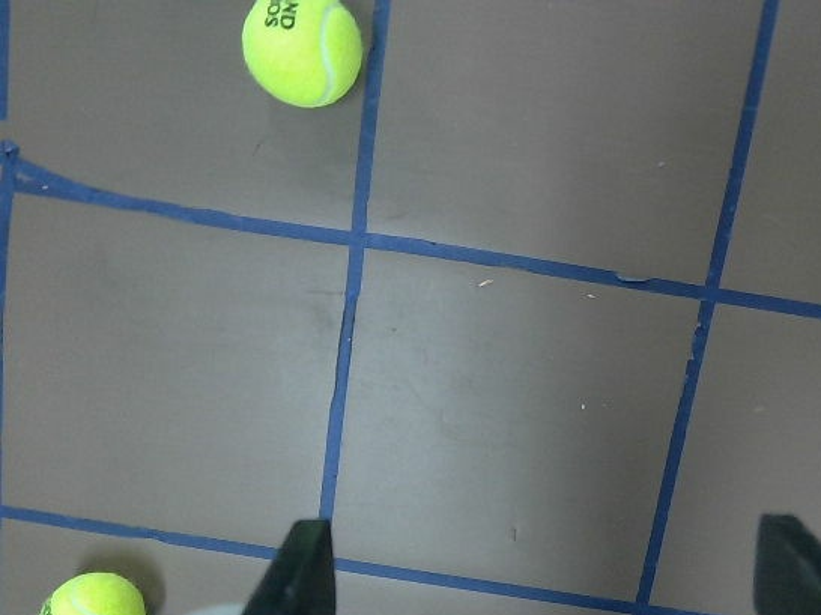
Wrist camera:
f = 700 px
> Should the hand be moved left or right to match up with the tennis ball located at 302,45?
left
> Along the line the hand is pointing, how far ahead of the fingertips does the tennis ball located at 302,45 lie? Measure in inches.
10.4
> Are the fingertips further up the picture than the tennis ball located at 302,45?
no
